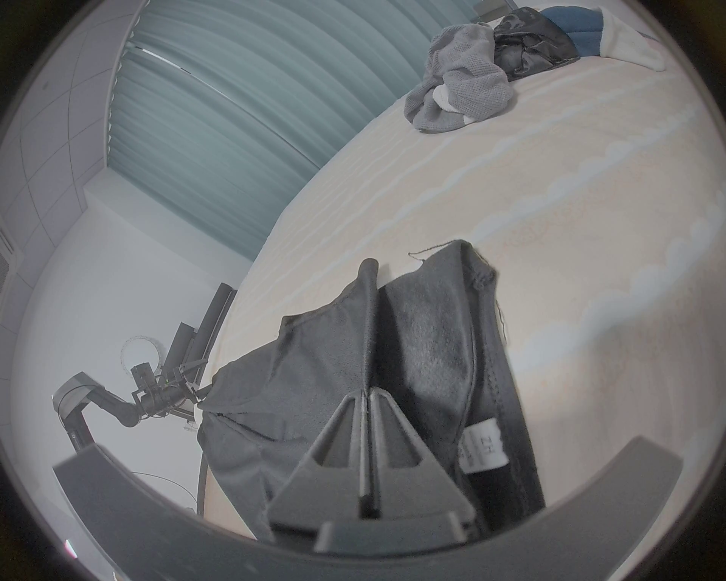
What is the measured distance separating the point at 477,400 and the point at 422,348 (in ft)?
0.12

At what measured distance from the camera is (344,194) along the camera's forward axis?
1.208ft

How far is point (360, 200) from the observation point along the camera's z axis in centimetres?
28.4

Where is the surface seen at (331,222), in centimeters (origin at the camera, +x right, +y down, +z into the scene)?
(-5.4, -12.1, 33.3)

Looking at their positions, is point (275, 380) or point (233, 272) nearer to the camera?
point (275, 380)

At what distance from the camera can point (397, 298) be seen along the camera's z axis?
12.4cm

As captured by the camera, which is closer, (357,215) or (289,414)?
(289,414)

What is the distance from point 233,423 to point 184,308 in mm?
2341

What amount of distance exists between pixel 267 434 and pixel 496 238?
0.27 m

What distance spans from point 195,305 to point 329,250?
8.011 feet

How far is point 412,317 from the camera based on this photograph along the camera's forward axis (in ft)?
0.36

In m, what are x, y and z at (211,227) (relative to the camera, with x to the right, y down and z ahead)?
(-1.834, -0.773, 1.956)

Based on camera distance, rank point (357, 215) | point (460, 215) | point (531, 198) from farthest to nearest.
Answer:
point (357, 215) > point (460, 215) > point (531, 198)

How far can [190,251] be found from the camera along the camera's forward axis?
5.972 feet

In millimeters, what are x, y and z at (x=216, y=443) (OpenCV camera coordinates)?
(-263, 274, 242)

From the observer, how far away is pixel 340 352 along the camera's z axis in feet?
0.46

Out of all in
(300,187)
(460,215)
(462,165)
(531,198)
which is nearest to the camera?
(531,198)

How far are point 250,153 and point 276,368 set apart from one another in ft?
6.04

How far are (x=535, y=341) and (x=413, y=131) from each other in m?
0.39

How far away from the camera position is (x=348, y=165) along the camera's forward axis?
1.739ft

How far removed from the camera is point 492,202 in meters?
0.11

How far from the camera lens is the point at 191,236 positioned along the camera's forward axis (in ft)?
6.07

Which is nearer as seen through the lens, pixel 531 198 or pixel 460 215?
pixel 531 198
